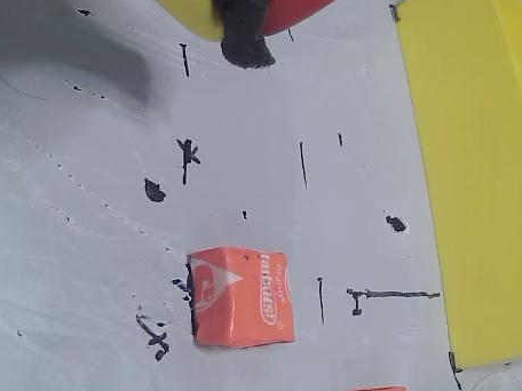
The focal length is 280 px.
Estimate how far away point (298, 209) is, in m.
0.186
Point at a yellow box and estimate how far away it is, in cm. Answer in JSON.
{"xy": [490, 184], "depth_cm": 25.0}
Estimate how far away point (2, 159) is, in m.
0.112
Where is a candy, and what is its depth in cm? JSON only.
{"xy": [239, 296], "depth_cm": 13.2}
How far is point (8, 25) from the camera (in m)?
0.122
